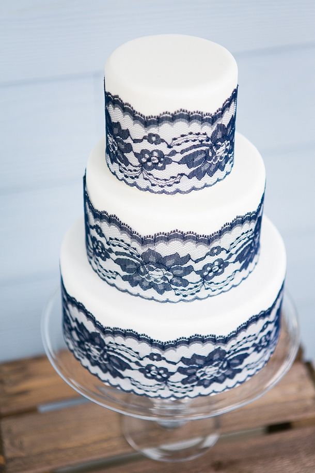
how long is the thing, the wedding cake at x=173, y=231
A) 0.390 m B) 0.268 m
A
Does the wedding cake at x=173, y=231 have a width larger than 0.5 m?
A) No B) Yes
A
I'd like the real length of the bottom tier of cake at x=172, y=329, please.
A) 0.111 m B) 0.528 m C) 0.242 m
C
